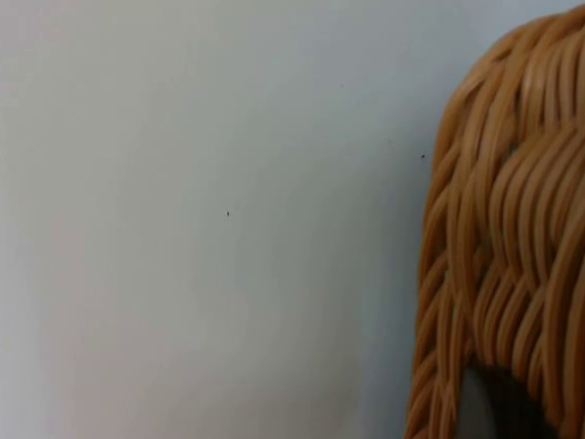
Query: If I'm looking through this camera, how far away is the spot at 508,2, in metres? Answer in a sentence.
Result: The distance from the camera to the spot at 508,2 is 0.289 m.
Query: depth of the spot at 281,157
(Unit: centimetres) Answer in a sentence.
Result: The estimated depth of the spot at 281,157 from the camera is 22.2 cm.
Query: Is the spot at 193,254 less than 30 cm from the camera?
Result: Yes.
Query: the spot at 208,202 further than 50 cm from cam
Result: No.
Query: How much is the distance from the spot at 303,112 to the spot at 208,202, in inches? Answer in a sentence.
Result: The distance separating the spot at 303,112 and the spot at 208,202 is roughly 1.9 in.
